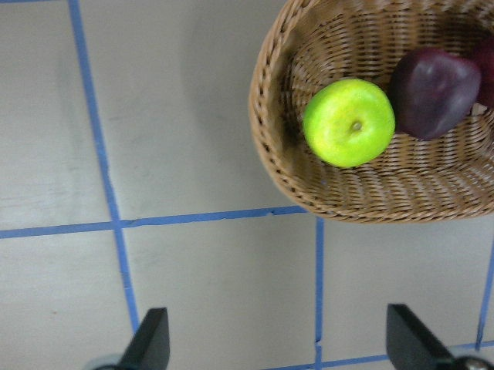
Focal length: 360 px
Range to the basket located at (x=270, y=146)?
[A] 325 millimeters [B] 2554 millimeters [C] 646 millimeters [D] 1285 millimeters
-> A
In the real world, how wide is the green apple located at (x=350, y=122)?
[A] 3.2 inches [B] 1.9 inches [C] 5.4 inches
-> A
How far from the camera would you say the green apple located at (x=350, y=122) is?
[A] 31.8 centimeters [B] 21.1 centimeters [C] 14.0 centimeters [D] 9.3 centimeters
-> A
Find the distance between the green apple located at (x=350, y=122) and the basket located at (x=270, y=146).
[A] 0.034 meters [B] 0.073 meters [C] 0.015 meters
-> B
